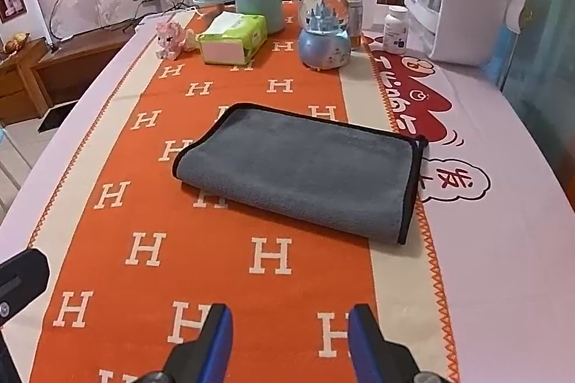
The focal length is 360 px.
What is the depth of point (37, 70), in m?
1.89
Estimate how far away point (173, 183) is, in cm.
46.7
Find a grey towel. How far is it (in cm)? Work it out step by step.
Pixel: (338, 175)
Endpoints: (187, 146), (417, 192)
Size in the image = √((417 - 187)² + (192 - 146)²) = 235 px
True size ≈ 30.5 cm
Depth = focal length · true size / size in the image = 360 · 30.5 / 235 = 46.7 cm
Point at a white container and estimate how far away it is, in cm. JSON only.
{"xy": [397, 20], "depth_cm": 63.1}
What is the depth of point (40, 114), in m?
2.04
